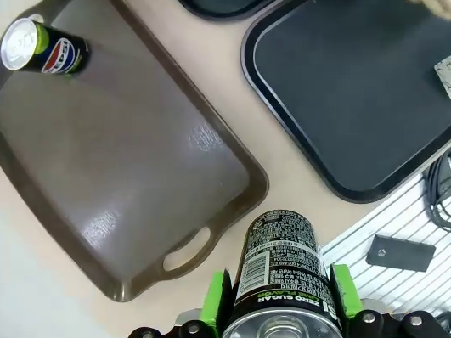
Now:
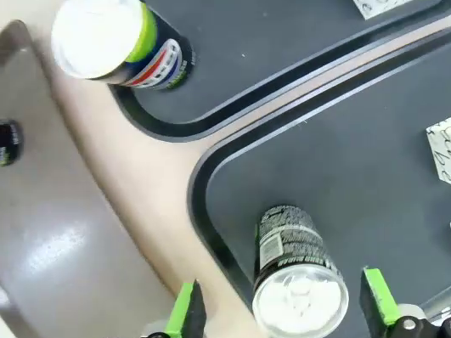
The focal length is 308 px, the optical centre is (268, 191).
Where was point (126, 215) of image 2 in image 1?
[190, 84]
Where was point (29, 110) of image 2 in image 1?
[97, 23]
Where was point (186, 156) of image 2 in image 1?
[235, 31]
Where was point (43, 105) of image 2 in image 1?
[111, 16]
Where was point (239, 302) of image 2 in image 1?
[289, 145]
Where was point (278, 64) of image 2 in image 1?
out of view
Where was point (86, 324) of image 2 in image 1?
[148, 209]
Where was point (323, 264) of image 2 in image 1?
moved
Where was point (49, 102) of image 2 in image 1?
[117, 13]
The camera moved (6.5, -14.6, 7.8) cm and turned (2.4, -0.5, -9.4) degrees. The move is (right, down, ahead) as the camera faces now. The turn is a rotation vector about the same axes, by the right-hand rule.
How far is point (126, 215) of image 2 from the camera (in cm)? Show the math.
Match in image 1: (190, 84)
Lens distortion: too large to triangulate
Estimated depth ≈ 26.7 cm
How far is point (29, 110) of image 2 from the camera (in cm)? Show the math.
Match in image 1: (97, 23)
Lens distortion: too large to triangulate
Estimated depth ≈ 23.4 cm
